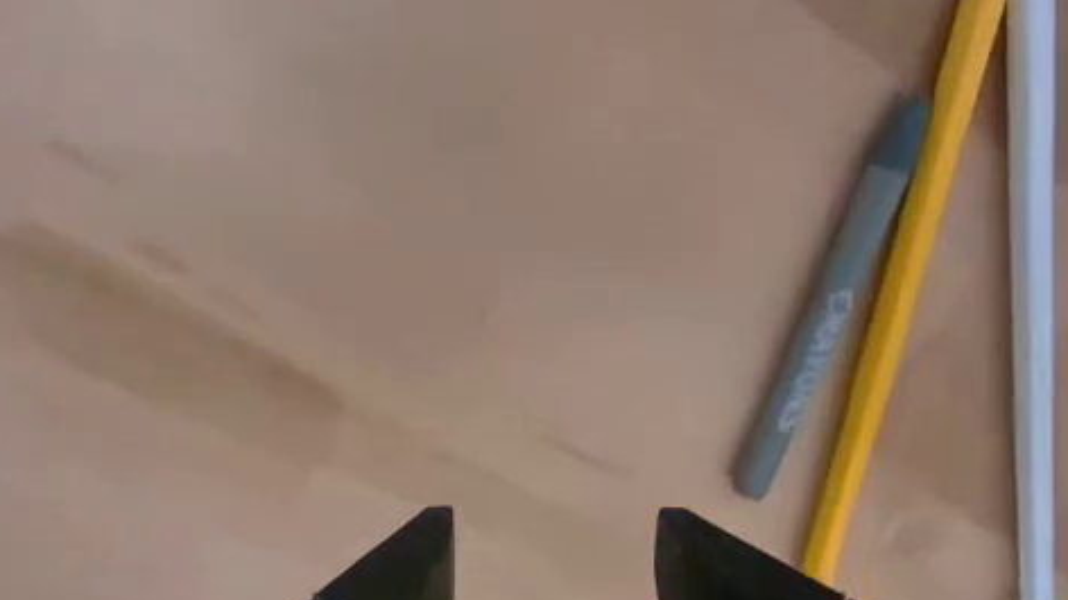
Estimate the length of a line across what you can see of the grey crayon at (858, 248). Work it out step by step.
Real size ~ 8.8 cm
Edge pixels: (750, 497), (923, 100)
Size in pixels = sqrt((923 - 750)**2 + (497 - 100)**2) = 433 px
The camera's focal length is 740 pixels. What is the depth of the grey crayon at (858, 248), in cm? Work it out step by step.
Depth = focal length * real size / size in pixels = 740 * 8.8 / 433 = 15.0 cm
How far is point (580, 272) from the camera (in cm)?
15.0
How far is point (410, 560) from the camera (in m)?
0.09
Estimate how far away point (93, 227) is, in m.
0.14
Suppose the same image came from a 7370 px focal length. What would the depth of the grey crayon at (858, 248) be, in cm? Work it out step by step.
Depth = focal length * real size / size in pixels = 7370 * 8.8 / 433 = 149.8 cm
